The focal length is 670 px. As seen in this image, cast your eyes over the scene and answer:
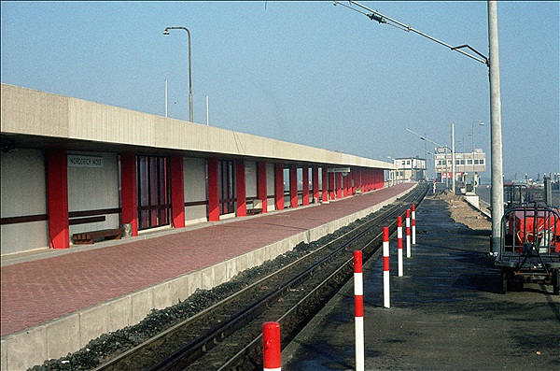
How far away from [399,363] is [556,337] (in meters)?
2.41

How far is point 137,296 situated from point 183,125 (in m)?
10.4

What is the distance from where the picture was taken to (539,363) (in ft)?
23.4

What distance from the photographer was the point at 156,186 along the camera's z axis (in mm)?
23453

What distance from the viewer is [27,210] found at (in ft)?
14.5

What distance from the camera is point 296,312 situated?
11.9 metres

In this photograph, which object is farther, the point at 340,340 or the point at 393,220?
the point at 393,220

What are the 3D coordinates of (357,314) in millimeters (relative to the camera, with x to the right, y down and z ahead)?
(821, 1373, 7160)

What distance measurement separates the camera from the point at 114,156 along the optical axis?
19.6 meters

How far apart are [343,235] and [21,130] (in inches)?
941

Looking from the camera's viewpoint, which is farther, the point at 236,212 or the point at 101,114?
the point at 236,212

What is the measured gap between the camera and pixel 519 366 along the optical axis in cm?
704

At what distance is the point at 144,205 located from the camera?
22.4 metres

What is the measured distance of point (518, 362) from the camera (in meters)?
7.23

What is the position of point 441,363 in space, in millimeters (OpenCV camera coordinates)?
(1725, 1910, 7195)

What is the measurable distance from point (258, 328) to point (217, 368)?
255cm

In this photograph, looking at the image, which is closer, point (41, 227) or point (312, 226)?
point (41, 227)

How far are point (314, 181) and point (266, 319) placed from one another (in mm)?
41227

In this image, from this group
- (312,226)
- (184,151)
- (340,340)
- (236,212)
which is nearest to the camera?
(340,340)

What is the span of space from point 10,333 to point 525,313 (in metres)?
8.65

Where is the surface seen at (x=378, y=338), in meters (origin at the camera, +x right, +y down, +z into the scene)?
(1.25, 1.94, 8.53)

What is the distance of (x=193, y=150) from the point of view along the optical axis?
2106 centimetres

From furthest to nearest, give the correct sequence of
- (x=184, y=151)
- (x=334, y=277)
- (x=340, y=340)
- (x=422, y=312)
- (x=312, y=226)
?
(x=312, y=226) > (x=184, y=151) > (x=334, y=277) > (x=422, y=312) > (x=340, y=340)
